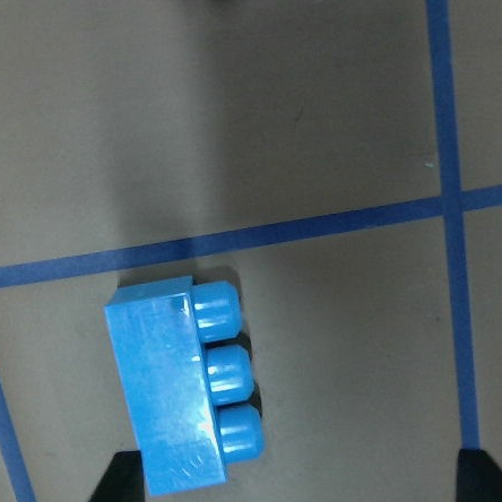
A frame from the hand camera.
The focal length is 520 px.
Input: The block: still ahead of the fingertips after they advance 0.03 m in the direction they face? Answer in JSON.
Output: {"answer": true}
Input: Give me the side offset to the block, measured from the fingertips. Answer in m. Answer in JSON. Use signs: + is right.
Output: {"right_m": -0.046}
